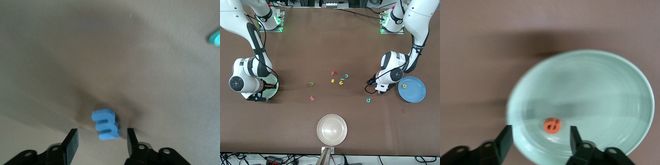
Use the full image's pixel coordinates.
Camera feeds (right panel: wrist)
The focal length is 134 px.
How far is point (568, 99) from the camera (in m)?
0.194
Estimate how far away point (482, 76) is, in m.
0.184
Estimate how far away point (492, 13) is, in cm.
15.5
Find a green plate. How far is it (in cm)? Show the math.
Location: (605, 79)
Endpoints: (506, 117), (653, 95)
Span in the image = √((653 − 506)² + (117 − 95)²) = 149 px
Physical span ≈ 18.9 cm
Depth = focal length × physical span ÷ span in the image = 134 × 18.9 ÷ 149 = 17.0 cm
